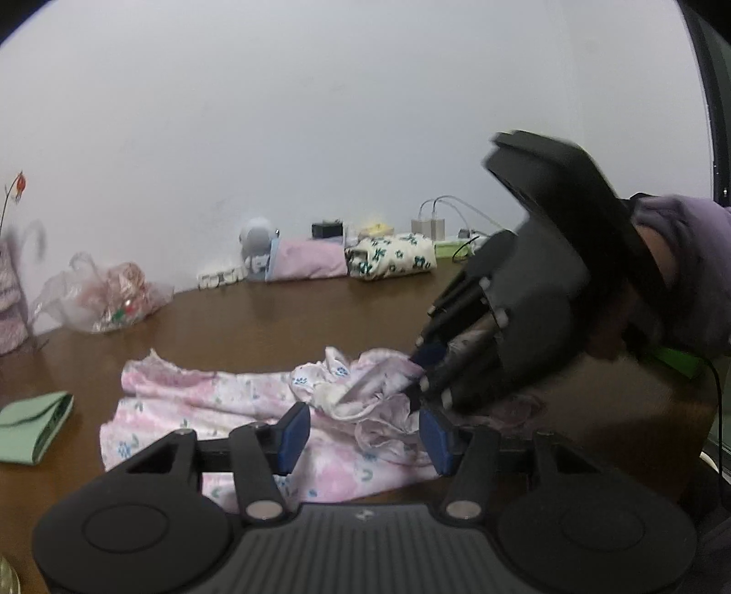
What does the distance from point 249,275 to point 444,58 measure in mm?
801

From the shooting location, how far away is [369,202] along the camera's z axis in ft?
2.664

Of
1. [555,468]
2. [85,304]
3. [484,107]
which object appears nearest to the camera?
[555,468]

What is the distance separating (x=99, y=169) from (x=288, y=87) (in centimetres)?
47.6

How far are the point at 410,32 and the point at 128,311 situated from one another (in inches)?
37.92

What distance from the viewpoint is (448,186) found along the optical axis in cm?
87.9

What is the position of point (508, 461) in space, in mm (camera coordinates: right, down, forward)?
(41, 41, 89)

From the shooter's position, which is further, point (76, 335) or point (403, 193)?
point (403, 193)

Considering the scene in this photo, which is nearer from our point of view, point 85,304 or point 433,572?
point 433,572

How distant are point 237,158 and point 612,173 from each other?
4.140 feet

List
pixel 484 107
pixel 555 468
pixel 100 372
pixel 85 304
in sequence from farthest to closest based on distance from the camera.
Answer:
pixel 484 107
pixel 85 304
pixel 100 372
pixel 555 468

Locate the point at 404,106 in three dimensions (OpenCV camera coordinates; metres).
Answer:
(0.095, -0.556, 0.755)

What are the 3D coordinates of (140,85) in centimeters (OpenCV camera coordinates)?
(-51.0, -52.9, 49.5)

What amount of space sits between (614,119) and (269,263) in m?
1.294

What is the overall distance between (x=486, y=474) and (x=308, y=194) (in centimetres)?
77.0

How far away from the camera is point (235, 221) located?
27.55 inches

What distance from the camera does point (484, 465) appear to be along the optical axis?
0.077 meters

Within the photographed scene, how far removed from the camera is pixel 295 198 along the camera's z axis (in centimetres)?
73.9

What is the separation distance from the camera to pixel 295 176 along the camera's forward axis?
0.722m

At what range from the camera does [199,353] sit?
1.270 ft

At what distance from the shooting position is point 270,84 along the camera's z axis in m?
0.620

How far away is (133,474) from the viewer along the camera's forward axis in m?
0.060

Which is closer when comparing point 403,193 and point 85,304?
point 85,304
